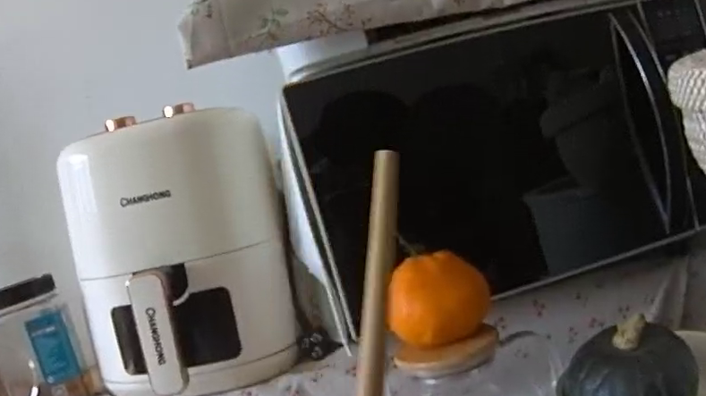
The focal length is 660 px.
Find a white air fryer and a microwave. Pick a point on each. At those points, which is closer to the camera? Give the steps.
White air fryer: pixel (173, 207), depth ≈ 66.0 cm
Microwave: pixel (535, 126), depth ≈ 59.4 cm
Compare the depths: 59.4 < 66.0
Answer: microwave
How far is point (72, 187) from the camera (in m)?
0.690
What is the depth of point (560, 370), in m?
0.538
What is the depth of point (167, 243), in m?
0.662
